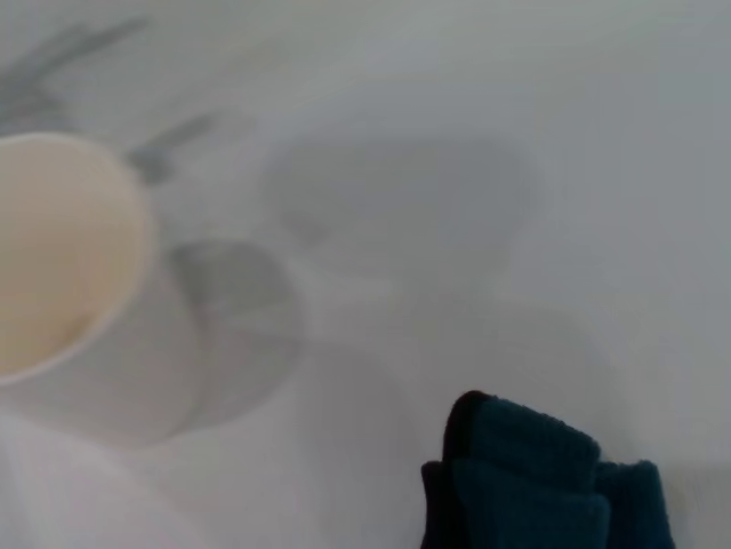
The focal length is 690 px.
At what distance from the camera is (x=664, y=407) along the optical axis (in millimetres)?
240

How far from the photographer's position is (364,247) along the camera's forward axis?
27.8 centimetres

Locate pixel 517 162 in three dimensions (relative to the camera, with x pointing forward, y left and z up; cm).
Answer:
(29.4, -6.1, 4.8)

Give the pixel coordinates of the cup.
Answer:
[56,252]

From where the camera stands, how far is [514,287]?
0.871 feet

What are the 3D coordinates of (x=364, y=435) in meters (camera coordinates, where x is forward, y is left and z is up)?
(0.240, 0.003, -0.055)

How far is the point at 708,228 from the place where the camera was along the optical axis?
273 millimetres

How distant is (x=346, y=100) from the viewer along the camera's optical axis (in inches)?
12.50

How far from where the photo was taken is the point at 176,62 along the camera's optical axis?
0.335 m

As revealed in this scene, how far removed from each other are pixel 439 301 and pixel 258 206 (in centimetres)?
8.7

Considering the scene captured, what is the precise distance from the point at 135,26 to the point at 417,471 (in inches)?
10.26

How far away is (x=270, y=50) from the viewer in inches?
13.21

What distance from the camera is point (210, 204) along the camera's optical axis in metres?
0.292

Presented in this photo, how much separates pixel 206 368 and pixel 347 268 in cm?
6.6

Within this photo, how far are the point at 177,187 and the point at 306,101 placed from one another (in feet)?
0.233

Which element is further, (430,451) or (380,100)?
(380,100)
